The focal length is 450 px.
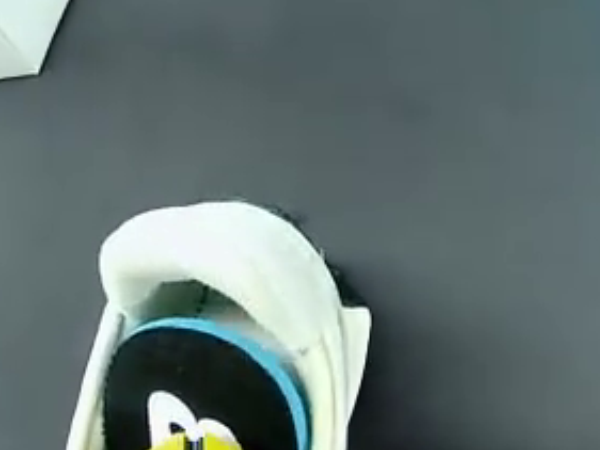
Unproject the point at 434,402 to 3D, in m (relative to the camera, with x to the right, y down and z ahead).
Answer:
(0.062, 0.074, 0.180)

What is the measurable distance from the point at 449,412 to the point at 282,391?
0.117 m

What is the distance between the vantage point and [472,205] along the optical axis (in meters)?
0.206

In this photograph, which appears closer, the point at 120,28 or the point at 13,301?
the point at 13,301

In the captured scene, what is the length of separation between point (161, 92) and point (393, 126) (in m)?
0.124

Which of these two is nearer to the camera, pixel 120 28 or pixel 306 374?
pixel 306 374

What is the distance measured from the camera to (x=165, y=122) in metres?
0.224

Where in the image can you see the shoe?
[218,259]

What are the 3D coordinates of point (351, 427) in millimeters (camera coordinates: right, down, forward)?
(25, 85, 178)

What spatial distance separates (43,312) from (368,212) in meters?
0.166

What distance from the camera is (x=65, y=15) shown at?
0.835 ft

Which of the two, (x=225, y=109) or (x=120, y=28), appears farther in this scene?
(x=120, y=28)

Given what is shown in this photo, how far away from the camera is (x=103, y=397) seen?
0.112 meters

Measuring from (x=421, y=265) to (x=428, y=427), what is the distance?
71 millimetres

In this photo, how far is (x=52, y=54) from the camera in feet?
0.802

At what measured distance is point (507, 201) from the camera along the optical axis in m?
0.206

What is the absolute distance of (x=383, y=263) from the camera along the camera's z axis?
0.199m

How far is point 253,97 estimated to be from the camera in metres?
0.226
